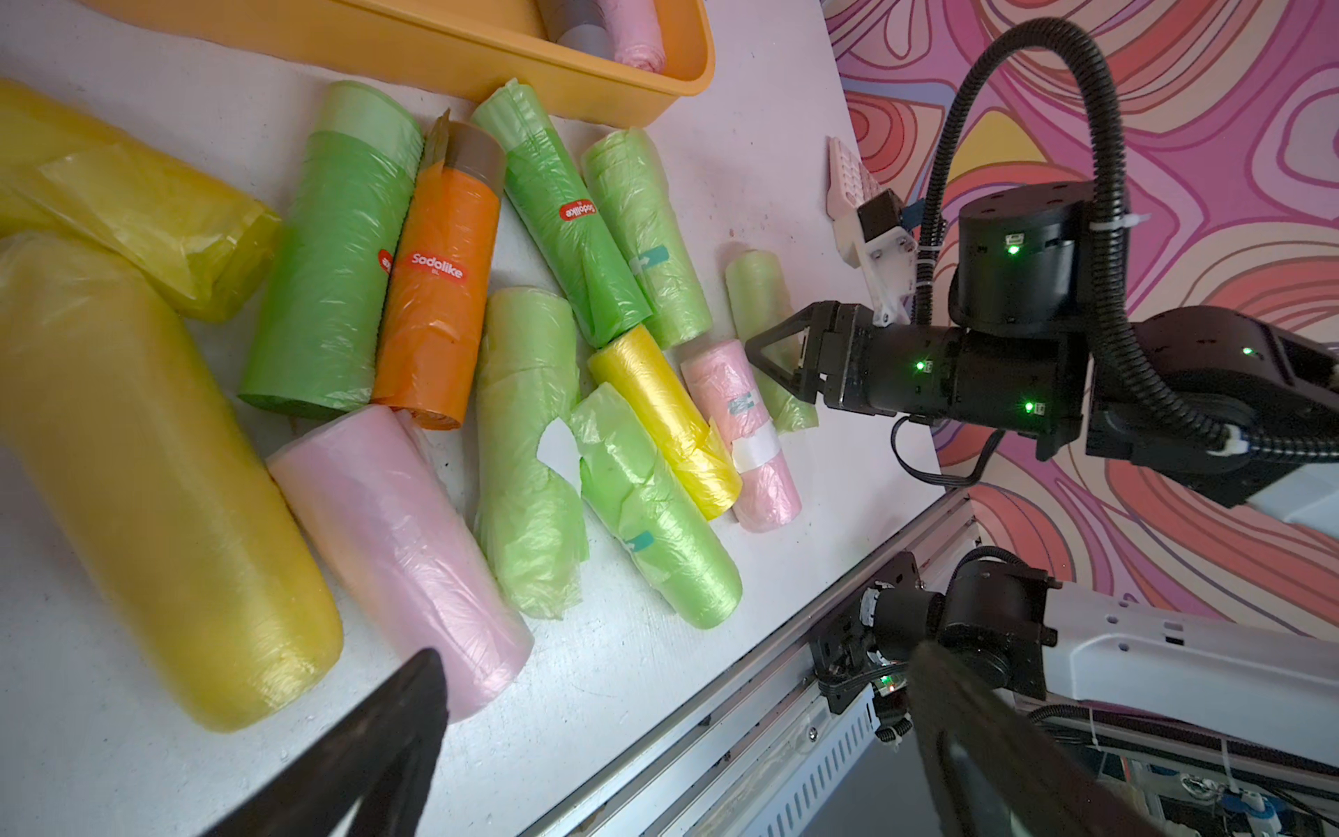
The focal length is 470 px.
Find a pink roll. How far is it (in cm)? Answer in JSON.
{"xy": [365, 495], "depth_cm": 18.7}
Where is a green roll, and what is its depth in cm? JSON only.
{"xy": [314, 350], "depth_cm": 19.0}
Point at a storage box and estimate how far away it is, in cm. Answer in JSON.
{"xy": [453, 47], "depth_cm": 23.2}
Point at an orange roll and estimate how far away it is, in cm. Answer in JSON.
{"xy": [443, 257], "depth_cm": 22.6}
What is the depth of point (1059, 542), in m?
0.593
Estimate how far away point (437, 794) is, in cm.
22.1
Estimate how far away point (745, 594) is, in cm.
36.6
